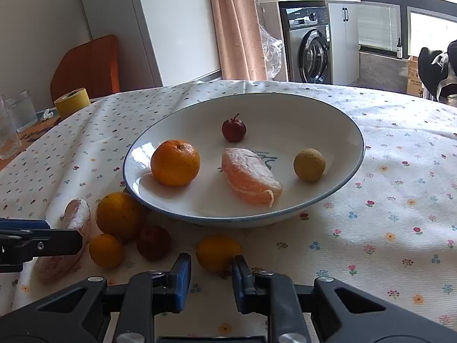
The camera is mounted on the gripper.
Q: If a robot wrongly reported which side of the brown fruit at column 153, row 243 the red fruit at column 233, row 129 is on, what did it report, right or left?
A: left
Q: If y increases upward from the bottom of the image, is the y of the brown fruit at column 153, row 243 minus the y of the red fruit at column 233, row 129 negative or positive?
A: negative
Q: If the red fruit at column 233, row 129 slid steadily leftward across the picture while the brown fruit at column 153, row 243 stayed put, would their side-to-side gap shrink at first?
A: yes
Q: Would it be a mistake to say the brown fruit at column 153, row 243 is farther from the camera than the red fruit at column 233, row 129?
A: yes
